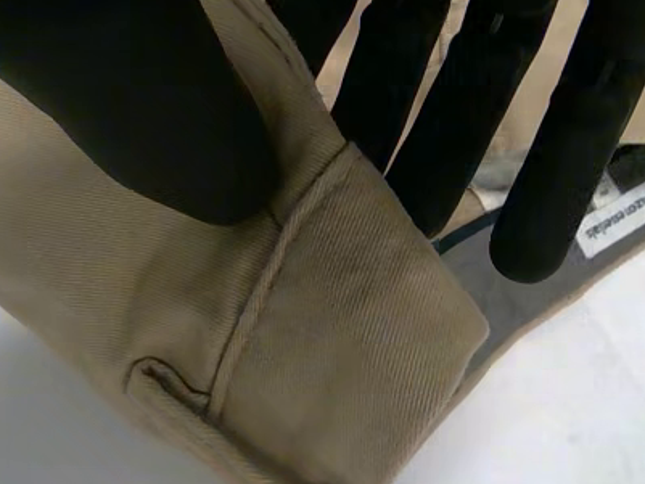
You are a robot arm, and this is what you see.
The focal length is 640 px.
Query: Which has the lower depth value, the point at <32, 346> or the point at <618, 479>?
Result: point at <32, 346>
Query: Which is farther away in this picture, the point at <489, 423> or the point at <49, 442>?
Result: point at <489, 423>
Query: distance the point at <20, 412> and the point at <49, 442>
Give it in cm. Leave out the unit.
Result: 1.0
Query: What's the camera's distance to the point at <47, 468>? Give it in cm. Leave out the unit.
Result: 14.7
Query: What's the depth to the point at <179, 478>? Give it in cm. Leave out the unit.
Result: 15.7
